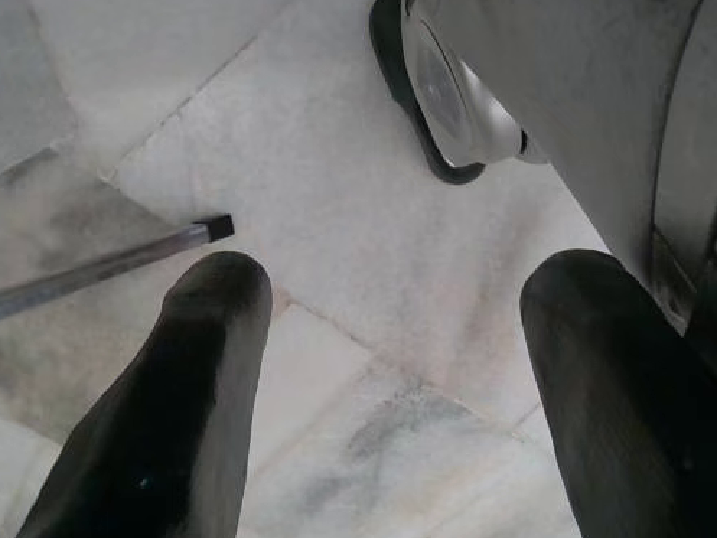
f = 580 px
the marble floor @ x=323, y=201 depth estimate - 0.573m
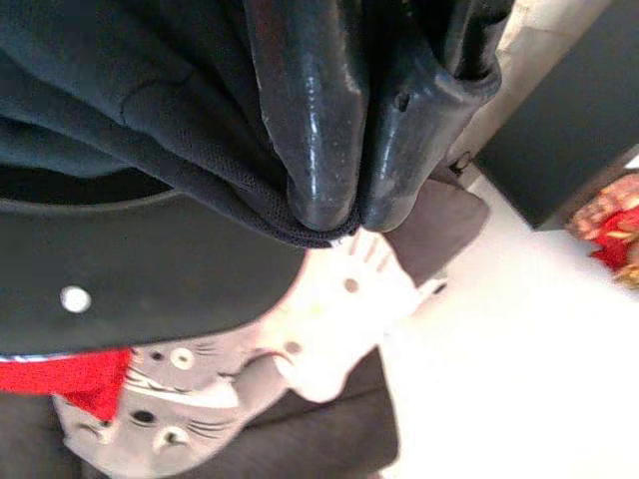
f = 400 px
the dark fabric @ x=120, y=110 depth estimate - 0.097m
